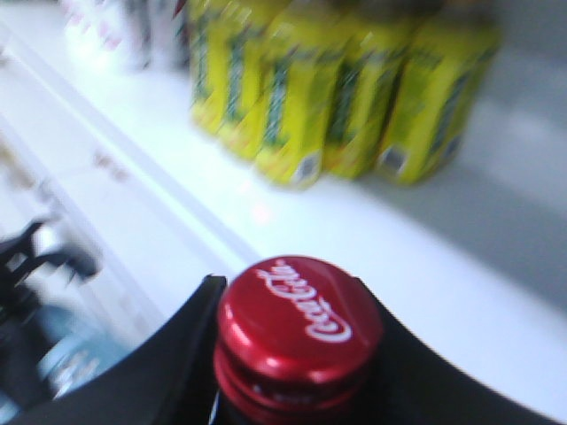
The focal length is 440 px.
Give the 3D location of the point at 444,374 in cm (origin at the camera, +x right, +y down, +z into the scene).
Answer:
(2.6, 2.9, 7.2)

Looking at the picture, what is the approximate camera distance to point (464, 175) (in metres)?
0.547

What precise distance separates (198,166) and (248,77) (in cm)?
11.1

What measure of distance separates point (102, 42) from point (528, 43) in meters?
0.577

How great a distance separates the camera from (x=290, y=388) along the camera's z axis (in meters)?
0.066

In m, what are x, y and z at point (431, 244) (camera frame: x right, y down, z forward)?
(0.144, 0.047, 0.423)

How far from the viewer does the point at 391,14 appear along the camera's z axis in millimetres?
408

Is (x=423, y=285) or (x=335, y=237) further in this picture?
(x=335, y=237)

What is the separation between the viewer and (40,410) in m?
0.061

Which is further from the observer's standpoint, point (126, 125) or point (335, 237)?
point (126, 125)

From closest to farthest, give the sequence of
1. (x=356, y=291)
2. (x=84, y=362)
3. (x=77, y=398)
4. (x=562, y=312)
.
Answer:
(x=77, y=398)
(x=356, y=291)
(x=84, y=362)
(x=562, y=312)

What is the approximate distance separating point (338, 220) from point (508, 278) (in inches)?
6.37

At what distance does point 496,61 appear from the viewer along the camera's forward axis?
19.23 inches

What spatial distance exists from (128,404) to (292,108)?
356 millimetres

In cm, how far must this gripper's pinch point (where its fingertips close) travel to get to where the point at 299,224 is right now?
29.6

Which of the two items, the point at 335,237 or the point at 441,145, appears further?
the point at 441,145

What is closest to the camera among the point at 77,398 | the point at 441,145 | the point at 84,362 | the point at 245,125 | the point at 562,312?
the point at 77,398

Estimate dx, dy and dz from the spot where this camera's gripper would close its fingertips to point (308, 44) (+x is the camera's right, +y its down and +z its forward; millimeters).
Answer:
(22, -157, 246)

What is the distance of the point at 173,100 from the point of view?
59.5 centimetres

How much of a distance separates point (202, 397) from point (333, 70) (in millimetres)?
367

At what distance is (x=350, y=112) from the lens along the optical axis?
439 mm

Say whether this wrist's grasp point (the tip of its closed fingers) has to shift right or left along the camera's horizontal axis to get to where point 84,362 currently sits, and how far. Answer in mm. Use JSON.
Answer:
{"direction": "left", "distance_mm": 152}

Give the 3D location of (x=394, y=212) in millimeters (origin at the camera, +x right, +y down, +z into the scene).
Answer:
(118, 16, 458)

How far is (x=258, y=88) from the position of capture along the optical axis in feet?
1.378

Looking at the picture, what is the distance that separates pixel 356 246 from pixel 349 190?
0.294ft

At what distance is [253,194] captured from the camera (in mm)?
443

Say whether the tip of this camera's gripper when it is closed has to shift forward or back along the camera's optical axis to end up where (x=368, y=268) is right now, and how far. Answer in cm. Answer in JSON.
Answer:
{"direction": "forward", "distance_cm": 26.3}
